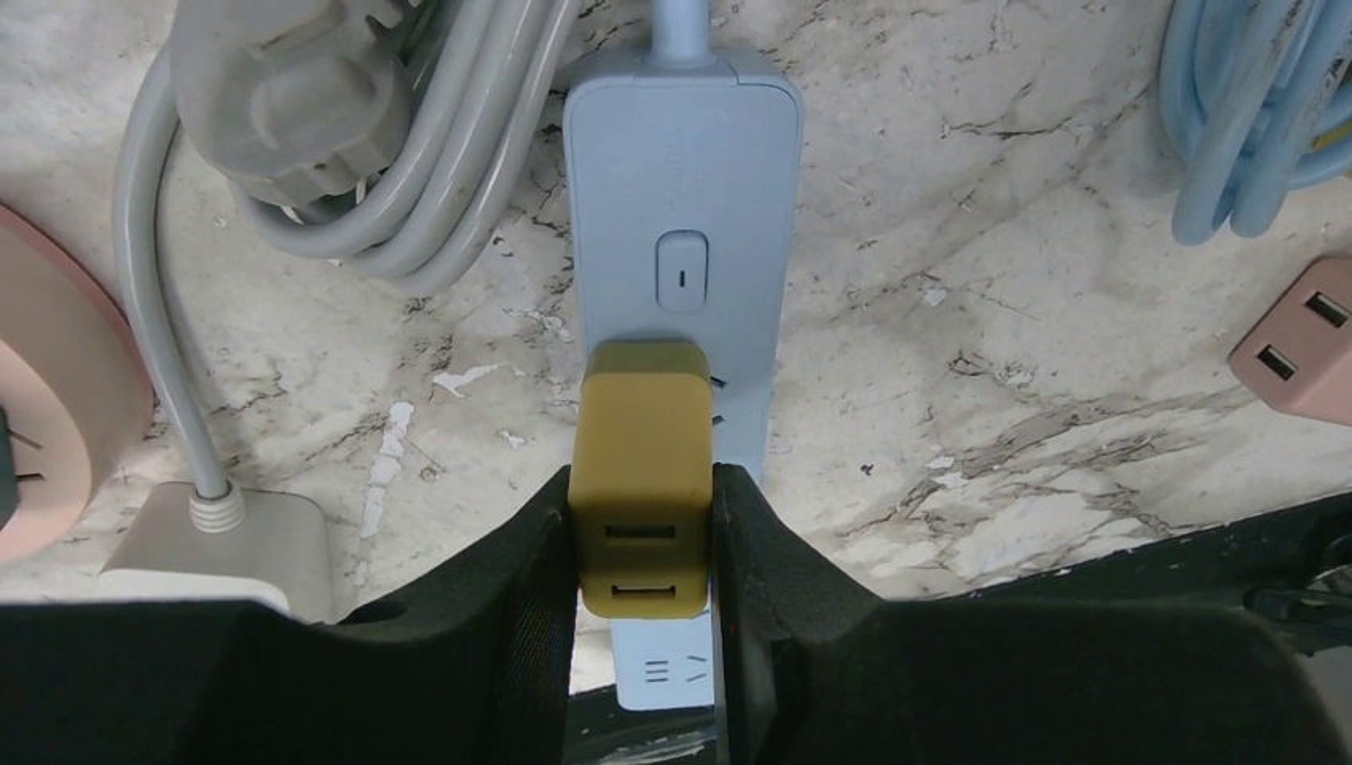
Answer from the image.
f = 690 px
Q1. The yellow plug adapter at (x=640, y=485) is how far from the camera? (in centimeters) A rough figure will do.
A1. Approximately 12 cm.

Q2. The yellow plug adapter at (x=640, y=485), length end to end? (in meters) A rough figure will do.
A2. Approximately 0.06 m.

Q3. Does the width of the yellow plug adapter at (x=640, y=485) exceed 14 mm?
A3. Yes.

